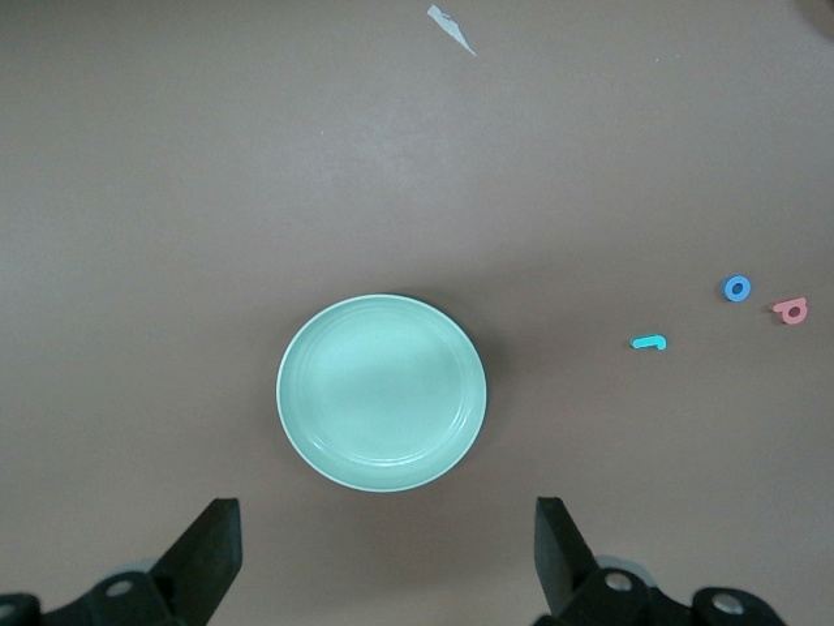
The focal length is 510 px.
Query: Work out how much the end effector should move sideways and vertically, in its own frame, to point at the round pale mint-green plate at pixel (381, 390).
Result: 0.030 meters left, 0.038 meters down.
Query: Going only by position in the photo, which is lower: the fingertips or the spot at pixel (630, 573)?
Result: The spot at pixel (630, 573).
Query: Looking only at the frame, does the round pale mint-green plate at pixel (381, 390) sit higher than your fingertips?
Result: Yep.
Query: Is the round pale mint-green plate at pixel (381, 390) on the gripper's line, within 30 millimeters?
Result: nope
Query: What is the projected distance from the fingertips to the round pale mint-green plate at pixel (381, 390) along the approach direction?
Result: 0.333 meters.
